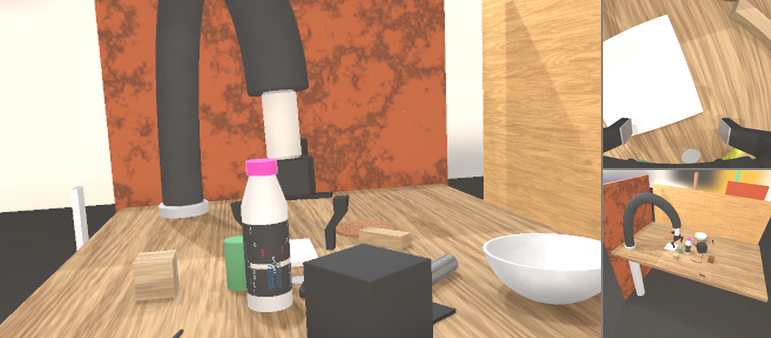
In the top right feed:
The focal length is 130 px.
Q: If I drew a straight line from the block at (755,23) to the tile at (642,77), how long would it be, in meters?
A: 0.133
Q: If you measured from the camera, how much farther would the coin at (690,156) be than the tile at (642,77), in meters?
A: 0.020
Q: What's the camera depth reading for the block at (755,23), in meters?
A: 0.112
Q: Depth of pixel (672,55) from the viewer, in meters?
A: 0.114
